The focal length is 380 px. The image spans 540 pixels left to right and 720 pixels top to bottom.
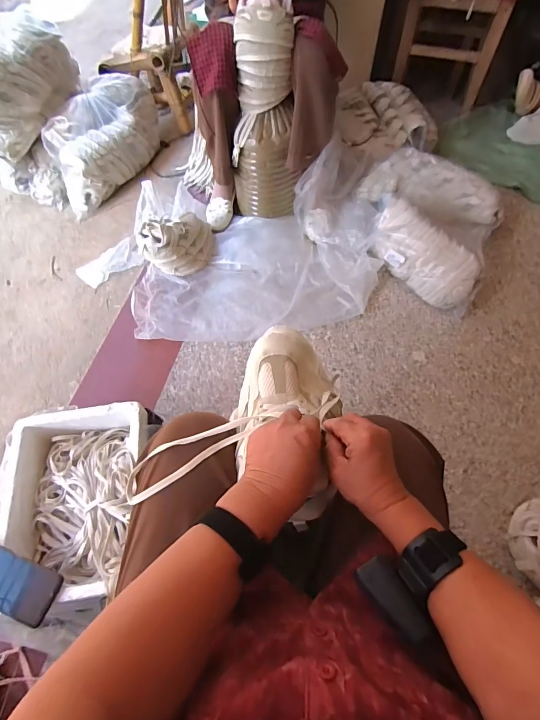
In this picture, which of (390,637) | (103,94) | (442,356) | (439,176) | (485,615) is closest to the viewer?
(485,615)

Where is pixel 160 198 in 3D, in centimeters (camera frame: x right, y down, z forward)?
(-34.7, -51.4, 119.8)

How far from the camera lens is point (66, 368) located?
3.352 ft

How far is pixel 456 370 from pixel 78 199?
1.320 m

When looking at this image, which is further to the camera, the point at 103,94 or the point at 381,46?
the point at 381,46

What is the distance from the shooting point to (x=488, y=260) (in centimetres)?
114.1

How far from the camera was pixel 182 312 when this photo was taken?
3.523 feet

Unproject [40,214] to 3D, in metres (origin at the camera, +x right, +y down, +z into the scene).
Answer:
(-0.837, -0.529, 1.374)

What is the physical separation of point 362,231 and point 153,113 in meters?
0.917

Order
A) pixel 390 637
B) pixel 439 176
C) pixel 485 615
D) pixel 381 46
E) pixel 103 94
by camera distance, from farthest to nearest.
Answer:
pixel 381 46 → pixel 103 94 → pixel 439 176 → pixel 390 637 → pixel 485 615

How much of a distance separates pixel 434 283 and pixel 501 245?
1.080 feet

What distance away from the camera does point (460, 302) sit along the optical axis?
3.340 feet

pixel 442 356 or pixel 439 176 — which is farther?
pixel 439 176

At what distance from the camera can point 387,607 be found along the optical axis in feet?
1.072

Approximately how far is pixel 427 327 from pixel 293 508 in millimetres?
834

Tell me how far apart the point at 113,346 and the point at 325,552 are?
81.6 cm

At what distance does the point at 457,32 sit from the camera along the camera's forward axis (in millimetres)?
1423

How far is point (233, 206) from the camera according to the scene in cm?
121.4

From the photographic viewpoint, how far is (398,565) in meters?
0.341

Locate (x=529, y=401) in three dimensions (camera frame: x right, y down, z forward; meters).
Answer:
(0.639, 0.102, 0.928)

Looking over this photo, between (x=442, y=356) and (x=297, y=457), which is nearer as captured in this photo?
(x=297, y=457)

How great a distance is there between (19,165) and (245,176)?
2.612ft

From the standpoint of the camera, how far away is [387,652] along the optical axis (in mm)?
319
